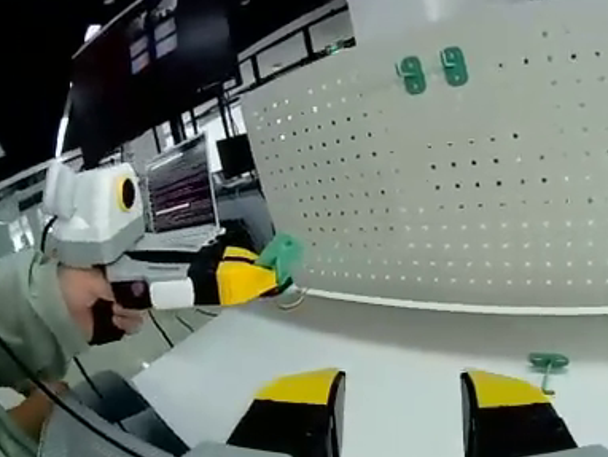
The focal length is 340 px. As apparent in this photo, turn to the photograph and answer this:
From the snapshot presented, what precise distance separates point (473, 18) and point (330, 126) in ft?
0.771

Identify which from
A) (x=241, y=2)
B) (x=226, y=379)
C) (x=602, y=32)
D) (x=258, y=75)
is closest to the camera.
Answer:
(x=602, y=32)

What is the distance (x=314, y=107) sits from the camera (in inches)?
17.78

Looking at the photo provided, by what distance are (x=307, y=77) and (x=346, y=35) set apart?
12.110 ft

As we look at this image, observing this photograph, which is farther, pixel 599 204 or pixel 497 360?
pixel 497 360

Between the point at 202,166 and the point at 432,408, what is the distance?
72.4 centimetres

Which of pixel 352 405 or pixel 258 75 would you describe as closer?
pixel 352 405

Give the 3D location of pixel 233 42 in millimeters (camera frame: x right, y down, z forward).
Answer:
(-173, -383, 630)

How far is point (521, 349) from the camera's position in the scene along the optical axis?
30.5cm

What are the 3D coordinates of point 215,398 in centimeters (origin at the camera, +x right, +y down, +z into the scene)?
(-13.5, 23.0, 41.6)

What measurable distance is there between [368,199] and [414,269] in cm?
11.6

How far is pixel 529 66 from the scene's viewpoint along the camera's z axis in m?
0.249

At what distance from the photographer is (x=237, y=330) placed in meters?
0.583

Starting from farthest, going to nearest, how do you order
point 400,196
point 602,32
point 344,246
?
point 344,246 > point 400,196 > point 602,32

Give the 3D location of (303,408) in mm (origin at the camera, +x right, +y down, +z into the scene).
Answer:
(-3, 49, 83)

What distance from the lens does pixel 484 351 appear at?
330 mm

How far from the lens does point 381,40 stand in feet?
1.134

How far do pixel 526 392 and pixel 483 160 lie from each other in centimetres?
31.2

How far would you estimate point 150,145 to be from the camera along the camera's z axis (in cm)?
437.4

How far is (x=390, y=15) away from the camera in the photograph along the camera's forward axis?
2.368 m

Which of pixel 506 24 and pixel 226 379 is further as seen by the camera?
pixel 226 379

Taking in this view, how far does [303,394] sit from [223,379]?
420 mm

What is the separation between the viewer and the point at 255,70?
460.8cm
